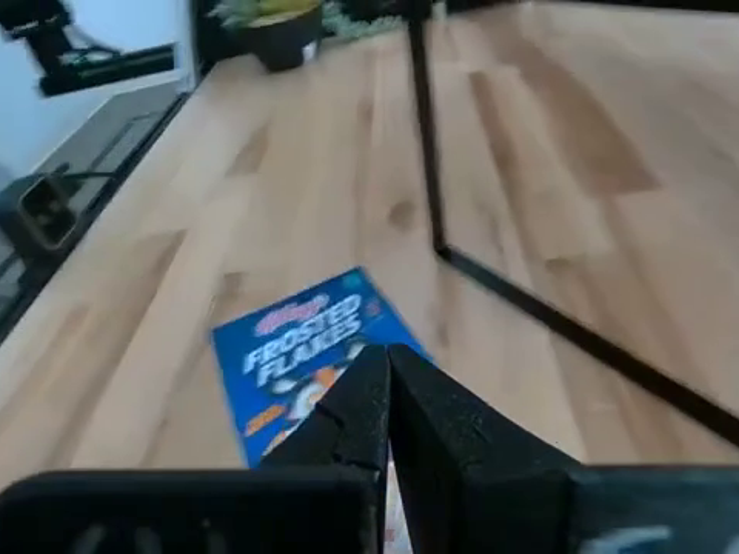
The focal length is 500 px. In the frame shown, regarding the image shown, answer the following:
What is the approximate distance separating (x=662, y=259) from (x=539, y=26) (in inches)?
15.52

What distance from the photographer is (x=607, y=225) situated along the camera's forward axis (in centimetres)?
28.1

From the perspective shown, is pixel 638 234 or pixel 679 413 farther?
pixel 638 234

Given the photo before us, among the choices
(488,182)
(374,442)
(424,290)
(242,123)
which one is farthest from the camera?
(242,123)

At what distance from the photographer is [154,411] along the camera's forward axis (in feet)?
0.771

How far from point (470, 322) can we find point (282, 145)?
0.893 feet

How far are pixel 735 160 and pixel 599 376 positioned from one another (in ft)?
0.620

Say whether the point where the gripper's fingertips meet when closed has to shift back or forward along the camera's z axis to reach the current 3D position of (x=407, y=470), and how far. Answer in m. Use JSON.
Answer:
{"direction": "back", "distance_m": 0.025}

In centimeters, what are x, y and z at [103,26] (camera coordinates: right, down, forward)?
(-39.9, -37.6, 72.4)

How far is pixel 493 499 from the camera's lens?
0.050m

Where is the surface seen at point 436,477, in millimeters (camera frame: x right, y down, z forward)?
(9, 28, 69)

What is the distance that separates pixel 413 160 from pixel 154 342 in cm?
22.3

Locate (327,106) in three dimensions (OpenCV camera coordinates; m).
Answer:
(-0.042, -0.167, 0.489)

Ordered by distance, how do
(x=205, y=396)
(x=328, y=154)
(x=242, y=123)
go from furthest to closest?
(x=242, y=123)
(x=328, y=154)
(x=205, y=396)

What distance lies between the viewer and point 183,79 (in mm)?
626

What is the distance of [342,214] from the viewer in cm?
33.9

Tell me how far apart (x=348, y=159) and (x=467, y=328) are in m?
0.206

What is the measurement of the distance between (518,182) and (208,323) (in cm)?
21.3

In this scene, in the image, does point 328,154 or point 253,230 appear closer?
point 253,230

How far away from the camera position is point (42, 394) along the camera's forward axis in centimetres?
25.6

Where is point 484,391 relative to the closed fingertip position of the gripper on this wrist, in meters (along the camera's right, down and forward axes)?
(0.043, 0.030, 0.104)

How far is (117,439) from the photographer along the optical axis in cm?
22.6

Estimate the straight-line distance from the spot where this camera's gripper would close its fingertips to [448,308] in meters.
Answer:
0.149

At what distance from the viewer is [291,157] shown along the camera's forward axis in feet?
1.374

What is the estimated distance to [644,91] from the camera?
39.2 cm

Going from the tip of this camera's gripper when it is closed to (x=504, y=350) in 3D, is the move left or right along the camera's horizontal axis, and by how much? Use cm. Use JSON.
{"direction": "right", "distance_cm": 5.6}

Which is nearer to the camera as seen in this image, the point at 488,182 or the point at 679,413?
the point at 679,413
